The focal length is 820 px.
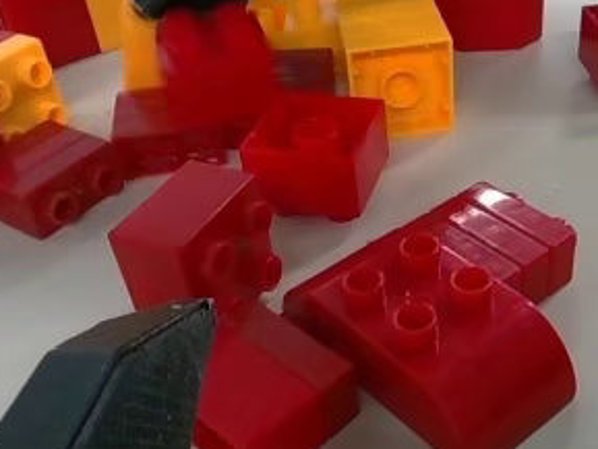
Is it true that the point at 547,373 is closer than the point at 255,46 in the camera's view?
Yes

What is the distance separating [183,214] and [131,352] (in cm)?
10.4

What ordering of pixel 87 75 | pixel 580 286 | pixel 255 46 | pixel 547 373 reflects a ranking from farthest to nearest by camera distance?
pixel 87 75, pixel 255 46, pixel 580 286, pixel 547 373

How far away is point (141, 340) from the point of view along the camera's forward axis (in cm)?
8.4

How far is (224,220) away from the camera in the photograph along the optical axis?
0.184 m

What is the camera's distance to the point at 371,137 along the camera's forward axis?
8.99 inches

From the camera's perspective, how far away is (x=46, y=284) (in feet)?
0.748

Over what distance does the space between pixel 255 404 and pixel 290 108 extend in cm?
10.0

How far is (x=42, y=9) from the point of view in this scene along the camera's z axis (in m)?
0.316

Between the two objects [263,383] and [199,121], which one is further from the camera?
[199,121]

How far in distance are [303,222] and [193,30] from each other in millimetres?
65

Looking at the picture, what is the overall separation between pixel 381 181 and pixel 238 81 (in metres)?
0.051

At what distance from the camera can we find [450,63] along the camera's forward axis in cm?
24.9

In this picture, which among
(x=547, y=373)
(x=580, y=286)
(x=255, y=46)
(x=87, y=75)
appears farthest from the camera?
(x=87, y=75)

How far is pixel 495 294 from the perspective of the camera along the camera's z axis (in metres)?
0.165

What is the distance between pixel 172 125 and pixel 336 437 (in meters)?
0.123

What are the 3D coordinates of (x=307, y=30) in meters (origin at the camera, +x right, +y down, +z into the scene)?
(0.004, -0.069, 0.299)

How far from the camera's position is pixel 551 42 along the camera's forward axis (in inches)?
11.59

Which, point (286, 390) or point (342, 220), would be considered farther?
point (342, 220)

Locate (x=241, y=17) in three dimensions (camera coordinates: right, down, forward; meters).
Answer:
(-0.016, -0.060, 0.247)

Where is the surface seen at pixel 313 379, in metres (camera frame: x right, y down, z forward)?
(0.003, 0.031, 0.164)

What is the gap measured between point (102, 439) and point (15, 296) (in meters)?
0.165

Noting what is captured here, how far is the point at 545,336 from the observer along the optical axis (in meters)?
0.158
